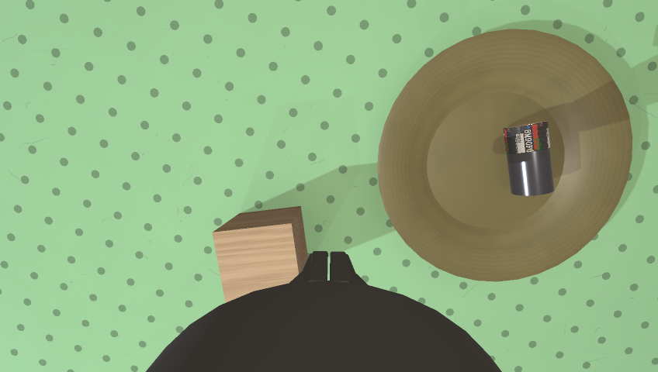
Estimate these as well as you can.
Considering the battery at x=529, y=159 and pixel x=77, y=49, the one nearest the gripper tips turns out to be the battery at x=529, y=159.
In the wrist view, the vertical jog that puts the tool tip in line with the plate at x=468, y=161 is 0.048 m up.
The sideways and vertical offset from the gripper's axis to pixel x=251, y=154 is 0.063 m left and 0.054 m up.
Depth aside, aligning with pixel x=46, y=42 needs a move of 0.218 m left and 0.139 m up.
